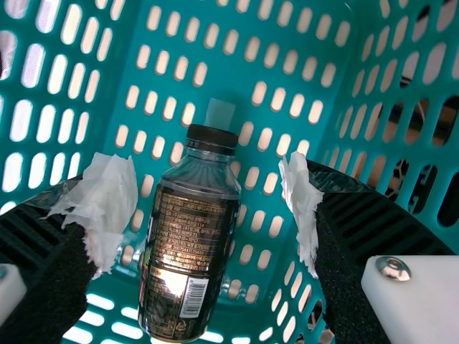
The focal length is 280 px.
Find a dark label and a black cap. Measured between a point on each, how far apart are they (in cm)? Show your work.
Dark label: at (190, 227), depth ≈ 19.7 cm
Black cap: at (203, 137), depth ≈ 20.5 cm
Difference across the image ≈ 6.4 cm
Depth difference = 20.5 − 19.7 = 0.8 cm
Total distance = √(difference across the image² + depth difference²) = √(6.4² + 0.8²) = 6.4 cm
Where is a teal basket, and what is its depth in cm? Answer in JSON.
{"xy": [109, 77], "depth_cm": 23.4}
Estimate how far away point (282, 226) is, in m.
0.27
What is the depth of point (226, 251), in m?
0.21
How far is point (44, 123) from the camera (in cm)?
19.4
